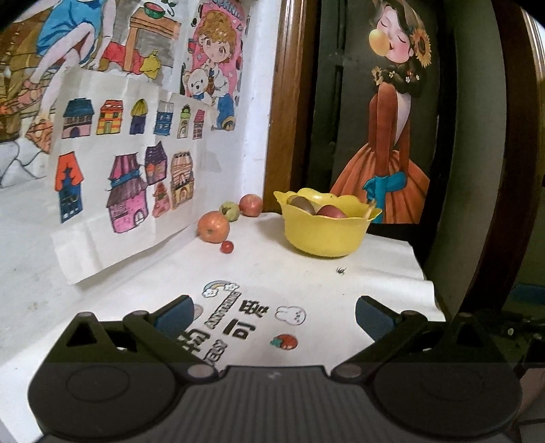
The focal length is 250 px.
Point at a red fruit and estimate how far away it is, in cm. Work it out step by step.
Location: (332, 211)
Edges: (319, 209), (345, 214)
Span in the image = √((345 - 319)² + (214 - 209)²) = 26 px
Real span ≈ 4.9 cm
Depth = focal length · real span / span in the image = 250 · 4.9 / 26 = 47.1 cm
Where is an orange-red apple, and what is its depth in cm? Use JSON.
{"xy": [213, 227], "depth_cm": 49.5}
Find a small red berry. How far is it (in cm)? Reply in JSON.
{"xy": [227, 246], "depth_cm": 47.4}
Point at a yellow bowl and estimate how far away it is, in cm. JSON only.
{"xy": [324, 233], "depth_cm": 44.3}
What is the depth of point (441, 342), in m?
0.07
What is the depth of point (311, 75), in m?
0.77
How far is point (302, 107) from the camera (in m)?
0.72
